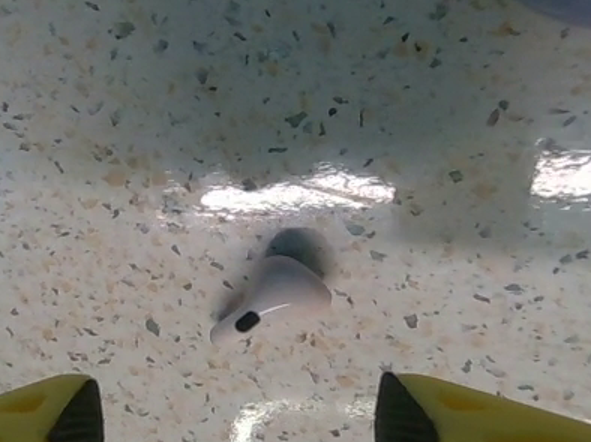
[request] Work out how far the pale earbud at (273,300) is from the camera's viewpoint. Roughly is fine. Tell me briefly.
[reply] About 0.12 m.
